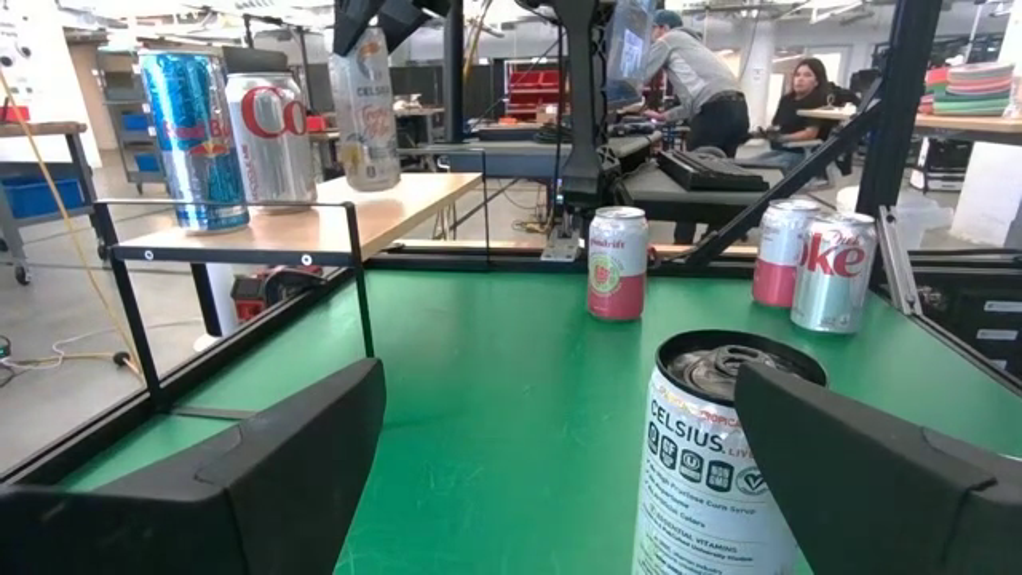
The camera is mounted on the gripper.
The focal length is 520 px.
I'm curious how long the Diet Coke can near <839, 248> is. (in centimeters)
12.2
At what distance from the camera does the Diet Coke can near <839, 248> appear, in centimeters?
51.7
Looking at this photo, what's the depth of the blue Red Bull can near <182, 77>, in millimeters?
361
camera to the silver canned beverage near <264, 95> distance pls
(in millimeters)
440
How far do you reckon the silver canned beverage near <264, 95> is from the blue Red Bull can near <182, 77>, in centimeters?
8.3
